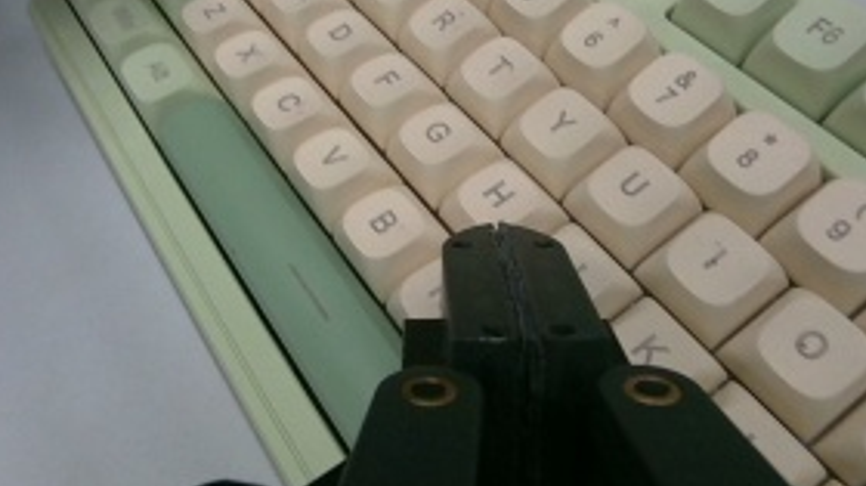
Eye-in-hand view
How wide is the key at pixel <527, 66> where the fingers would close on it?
I'd put it at 1.7 cm.
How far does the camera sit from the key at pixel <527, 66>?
Somewhere near 13.5 cm.
